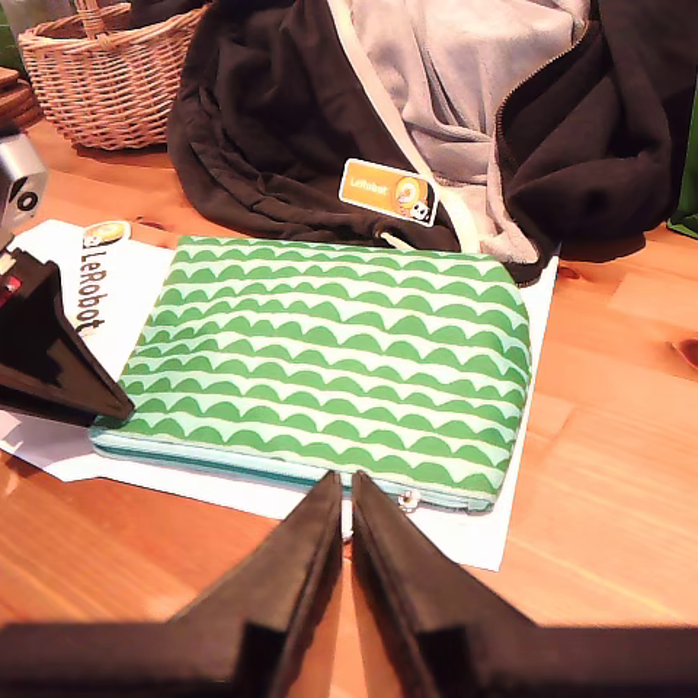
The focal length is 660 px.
With the camera as the reference point, is the yellow tag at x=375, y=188 closer or farther than the green pouch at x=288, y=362?
A: closer B: farther
B
In the image, to move the yellow tag to the green pouch, is the direction down or up?
A: down B: up
A
